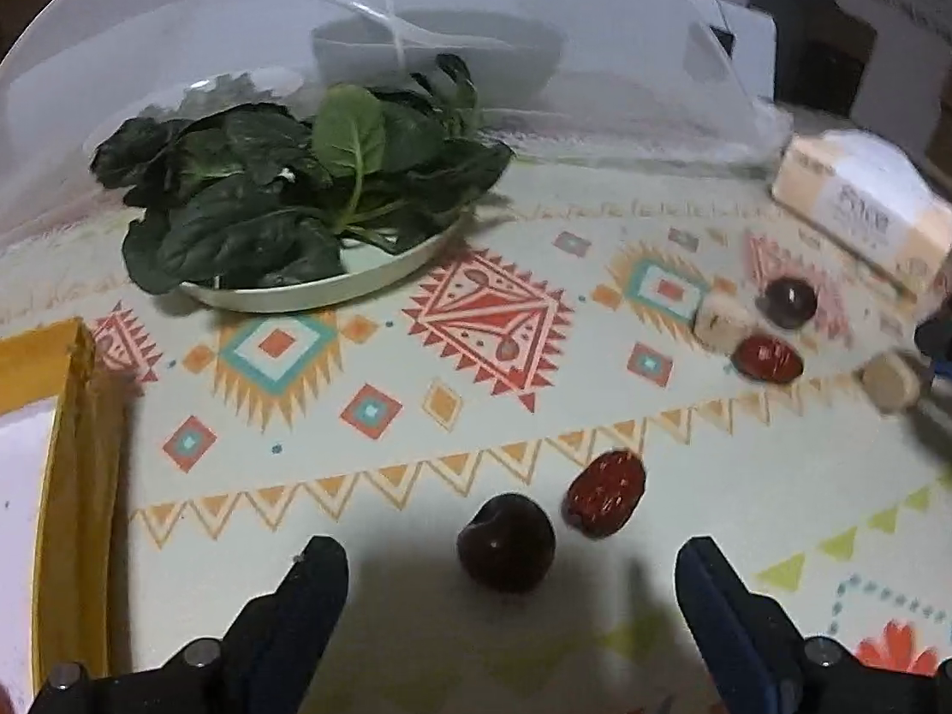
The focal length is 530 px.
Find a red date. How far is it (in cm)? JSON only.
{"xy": [605, 493], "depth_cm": 15.4}
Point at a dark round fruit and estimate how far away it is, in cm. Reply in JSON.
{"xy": [507, 540], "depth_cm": 13.5}
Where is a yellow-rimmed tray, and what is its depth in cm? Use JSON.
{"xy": [81, 422], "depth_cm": 12.9}
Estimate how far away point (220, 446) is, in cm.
16.8
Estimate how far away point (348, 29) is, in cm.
31.5
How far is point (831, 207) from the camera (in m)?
0.302
